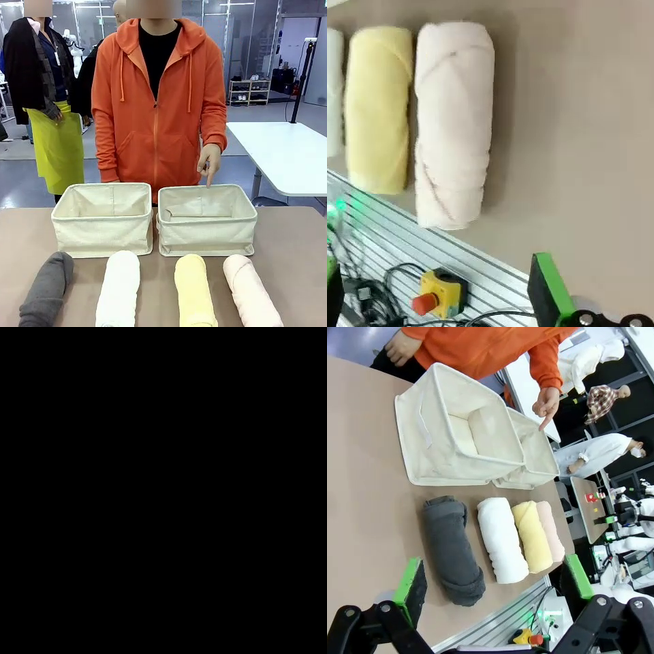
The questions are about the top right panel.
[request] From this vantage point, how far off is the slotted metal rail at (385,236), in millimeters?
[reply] 760
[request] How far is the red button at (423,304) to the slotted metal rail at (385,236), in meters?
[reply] 0.24
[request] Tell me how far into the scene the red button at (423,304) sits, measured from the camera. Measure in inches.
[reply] 23
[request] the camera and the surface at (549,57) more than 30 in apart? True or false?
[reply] false
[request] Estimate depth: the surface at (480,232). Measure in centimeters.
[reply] 39
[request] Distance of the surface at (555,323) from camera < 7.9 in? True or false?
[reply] true
